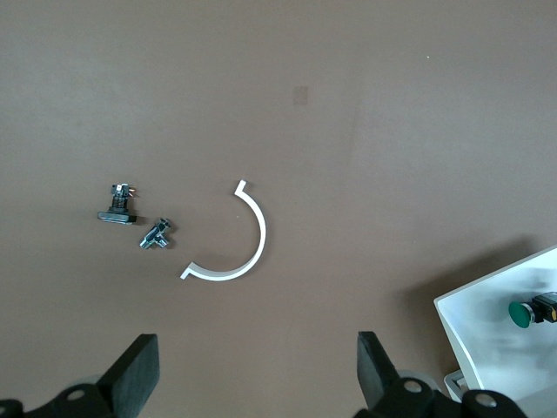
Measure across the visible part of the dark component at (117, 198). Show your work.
Real size ≈ 6.2 cm
Edges: (117, 185), (117, 222)
Apparent size = 222 - 185 = 37 px
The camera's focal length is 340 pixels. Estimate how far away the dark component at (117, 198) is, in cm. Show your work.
Distance = focal length * real size / apparent size = 340 * 6.2 / 37 = 57.0 cm
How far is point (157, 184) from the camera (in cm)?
56.6
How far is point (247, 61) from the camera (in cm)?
53.9
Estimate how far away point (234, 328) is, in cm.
60.6
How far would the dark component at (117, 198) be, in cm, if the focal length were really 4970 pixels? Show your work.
Distance = focal length * real size / apparent size = 4970 * 6.2 / 37 = 832.8 cm
